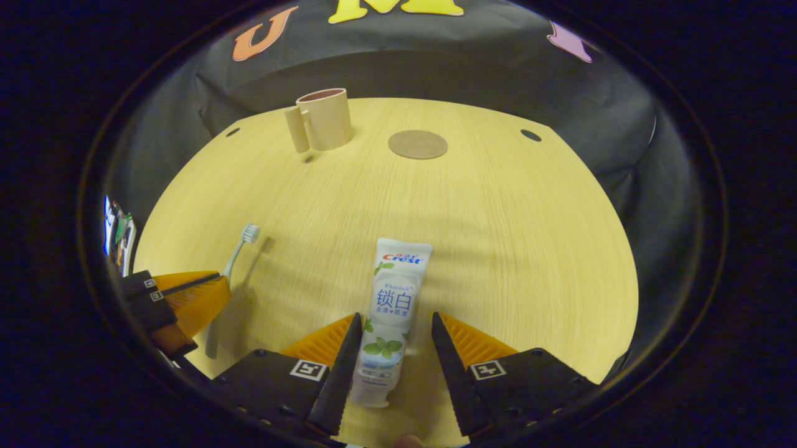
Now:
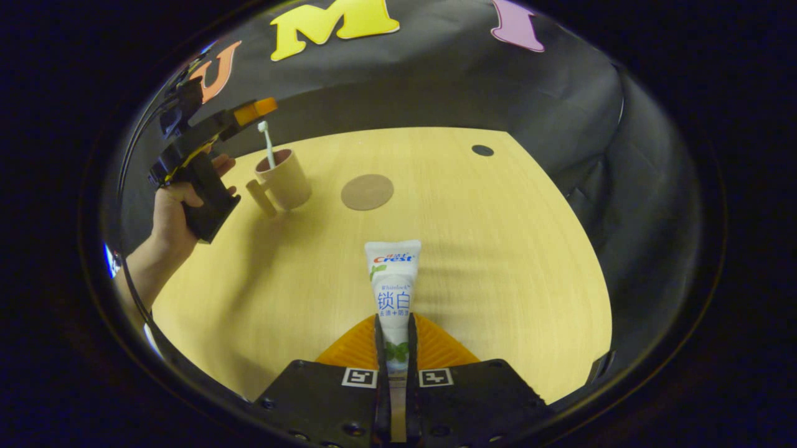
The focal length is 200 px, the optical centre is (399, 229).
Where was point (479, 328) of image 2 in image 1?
[541, 306]
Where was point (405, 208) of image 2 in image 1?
[462, 165]
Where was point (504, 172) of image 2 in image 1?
[552, 158]
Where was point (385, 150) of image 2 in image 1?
[435, 114]
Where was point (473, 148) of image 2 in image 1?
[522, 131]
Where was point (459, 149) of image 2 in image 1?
[508, 129]
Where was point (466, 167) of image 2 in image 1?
[516, 144]
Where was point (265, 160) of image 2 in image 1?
[307, 97]
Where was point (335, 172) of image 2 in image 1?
[380, 124]
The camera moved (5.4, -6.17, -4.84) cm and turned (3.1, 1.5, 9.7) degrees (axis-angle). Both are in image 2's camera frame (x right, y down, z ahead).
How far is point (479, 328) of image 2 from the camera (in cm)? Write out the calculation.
Same point in image 1: (541, 306)
Lens distortion: too large to triangulate
Depth by eye ≈ 19.1 cm
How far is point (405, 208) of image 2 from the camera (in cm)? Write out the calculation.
Same point in image 1: (462, 165)
Lens distortion: too large to triangulate
Depth by eye ≈ 31.0 cm
